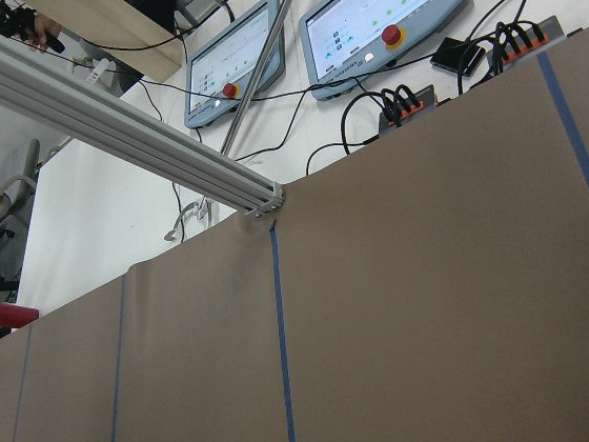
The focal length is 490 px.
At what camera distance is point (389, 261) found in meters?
0.573

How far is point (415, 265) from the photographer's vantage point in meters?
0.549

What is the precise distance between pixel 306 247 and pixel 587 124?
35.5cm

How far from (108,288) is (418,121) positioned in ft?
2.291

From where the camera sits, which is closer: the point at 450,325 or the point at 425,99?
the point at 450,325

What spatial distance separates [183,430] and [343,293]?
1.100ft

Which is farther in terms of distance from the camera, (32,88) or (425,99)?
(425,99)

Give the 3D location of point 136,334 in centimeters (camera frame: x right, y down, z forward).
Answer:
(-28.4, 20.3, 87.0)

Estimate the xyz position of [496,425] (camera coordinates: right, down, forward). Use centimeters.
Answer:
(18.7, 18.9, 44.5)

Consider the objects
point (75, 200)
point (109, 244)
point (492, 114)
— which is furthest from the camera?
point (75, 200)

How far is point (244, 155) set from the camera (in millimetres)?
992

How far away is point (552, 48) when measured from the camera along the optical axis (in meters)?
0.520

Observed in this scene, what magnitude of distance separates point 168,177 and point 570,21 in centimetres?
55.1

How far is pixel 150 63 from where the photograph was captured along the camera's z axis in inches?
49.91

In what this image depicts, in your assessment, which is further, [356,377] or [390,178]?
[390,178]

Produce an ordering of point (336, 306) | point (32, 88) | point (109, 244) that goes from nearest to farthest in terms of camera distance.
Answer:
point (32, 88)
point (336, 306)
point (109, 244)

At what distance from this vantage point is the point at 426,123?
0.597 meters

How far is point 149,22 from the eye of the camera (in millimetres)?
1252

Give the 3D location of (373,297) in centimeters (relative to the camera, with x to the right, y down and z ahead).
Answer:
(9.4, 9.0, 57.3)

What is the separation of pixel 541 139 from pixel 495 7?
30.1 centimetres

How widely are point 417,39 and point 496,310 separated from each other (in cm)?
45.4

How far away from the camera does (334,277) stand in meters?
0.618

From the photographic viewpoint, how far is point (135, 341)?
0.864 metres
